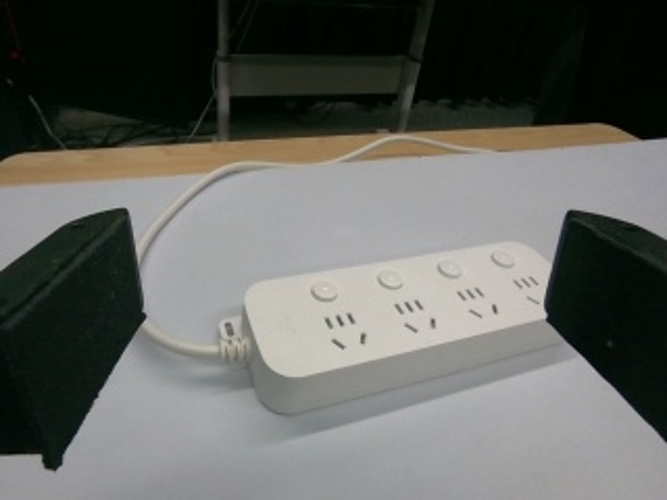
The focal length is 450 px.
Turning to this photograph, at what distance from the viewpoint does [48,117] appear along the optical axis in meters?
1.84

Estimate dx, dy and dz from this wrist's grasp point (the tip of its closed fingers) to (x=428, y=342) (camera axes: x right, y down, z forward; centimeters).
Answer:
(4.5, 4.7, 12.8)

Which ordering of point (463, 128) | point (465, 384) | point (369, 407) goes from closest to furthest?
point (369, 407), point (465, 384), point (463, 128)

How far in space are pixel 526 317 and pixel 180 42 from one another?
1896 mm

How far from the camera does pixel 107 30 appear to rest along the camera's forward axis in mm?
1717

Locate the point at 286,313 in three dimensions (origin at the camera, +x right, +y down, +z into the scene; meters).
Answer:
(-0.026, 0.034, 0.242)

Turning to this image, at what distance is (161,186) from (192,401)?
0.707 feet

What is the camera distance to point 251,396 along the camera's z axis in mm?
234

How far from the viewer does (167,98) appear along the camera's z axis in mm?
1898

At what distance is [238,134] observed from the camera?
212.3 centimetres

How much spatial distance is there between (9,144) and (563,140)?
4.885ft

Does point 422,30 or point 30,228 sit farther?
point 422,30

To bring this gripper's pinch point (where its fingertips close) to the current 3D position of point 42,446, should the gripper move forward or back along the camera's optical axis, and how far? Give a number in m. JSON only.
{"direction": "back", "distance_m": 0.047}

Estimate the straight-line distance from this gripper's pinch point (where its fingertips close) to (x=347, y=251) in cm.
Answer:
23.2

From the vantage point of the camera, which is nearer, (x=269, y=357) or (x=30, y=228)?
(x=269, y=357)

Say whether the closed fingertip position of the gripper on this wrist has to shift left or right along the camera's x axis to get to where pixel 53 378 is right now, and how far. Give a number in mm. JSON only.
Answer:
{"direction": "left", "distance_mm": 47}

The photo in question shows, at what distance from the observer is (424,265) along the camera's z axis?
0.29 metres

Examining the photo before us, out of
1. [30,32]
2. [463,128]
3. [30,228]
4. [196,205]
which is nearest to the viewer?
[30,228]

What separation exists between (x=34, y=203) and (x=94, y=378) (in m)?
0.33

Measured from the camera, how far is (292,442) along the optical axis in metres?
0.22

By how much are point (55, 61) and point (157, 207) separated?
186.5cm

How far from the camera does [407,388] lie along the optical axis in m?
0.25

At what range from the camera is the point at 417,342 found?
0.24 meters

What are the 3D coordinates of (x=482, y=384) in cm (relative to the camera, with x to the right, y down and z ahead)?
(8.4, 7.7, 26.1)

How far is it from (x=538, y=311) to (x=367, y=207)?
0.568 feet

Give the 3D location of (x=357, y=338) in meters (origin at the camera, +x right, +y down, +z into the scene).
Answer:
(0.012, 0.046, 0.236)

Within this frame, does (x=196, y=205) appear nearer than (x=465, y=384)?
No
